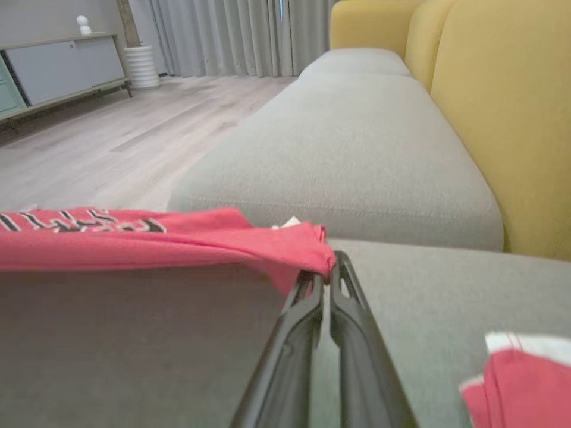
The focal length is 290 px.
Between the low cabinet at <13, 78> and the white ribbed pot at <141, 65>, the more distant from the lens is the white ribbed pot.
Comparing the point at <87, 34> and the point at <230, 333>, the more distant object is the point at <87, 34>.
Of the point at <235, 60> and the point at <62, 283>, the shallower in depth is the point at <62, 283>.
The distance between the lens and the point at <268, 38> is 3.28 metres.
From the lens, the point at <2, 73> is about 1.86 metres away.
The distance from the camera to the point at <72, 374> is 0.19 metres.
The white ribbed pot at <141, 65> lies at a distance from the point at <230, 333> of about 3.41 metres.
